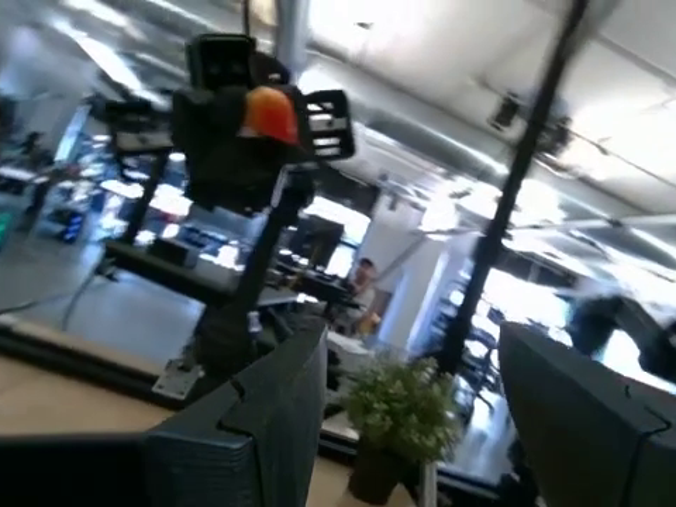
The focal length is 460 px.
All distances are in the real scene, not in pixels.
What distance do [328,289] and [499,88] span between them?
234.3 cm

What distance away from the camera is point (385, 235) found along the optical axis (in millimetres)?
5369

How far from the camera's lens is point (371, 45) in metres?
4.142

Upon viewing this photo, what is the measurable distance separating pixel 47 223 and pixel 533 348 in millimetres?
6487

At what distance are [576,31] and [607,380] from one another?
884 millimetres

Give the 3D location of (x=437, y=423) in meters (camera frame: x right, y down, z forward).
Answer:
(0.137, 0.233, 0.615)

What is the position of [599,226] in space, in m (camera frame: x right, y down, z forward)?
(2.772, -0.291, 4.642)

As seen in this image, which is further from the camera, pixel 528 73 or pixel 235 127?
pixel 528 73

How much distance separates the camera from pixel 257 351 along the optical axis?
0.802 metres

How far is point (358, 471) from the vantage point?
0.666 meters

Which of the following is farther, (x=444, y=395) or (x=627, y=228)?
(x=627, y=228)

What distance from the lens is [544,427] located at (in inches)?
3.15

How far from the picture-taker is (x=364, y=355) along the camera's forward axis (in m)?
1.401

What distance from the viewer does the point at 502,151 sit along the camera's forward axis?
4649mm

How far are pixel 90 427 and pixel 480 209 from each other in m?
5.216

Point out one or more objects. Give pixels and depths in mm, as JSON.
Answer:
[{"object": "orange fruit", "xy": [269, 113], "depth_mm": 278}]

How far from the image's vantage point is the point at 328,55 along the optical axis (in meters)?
4.515
